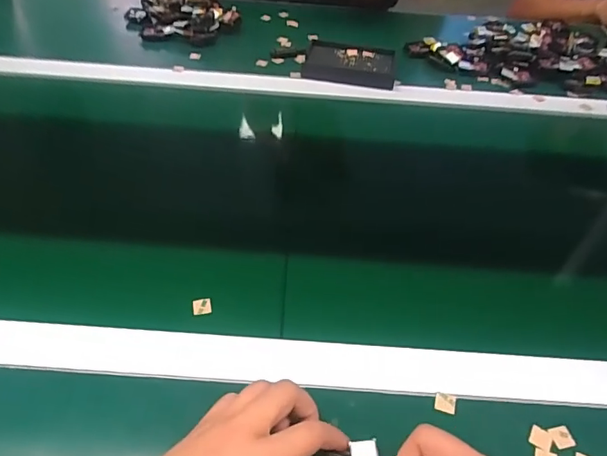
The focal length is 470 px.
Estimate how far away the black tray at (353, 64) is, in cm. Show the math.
Endpoints: (305, 58), (394, 70)
Actual span: about 13.9 cm
Apparent span = sqrt((394 - 305)^2 + (70 - 58)^2) = 90 px
Distance = focal length * actual span / apparent span = 470 * 13.9 / 90 = 72.6 cm
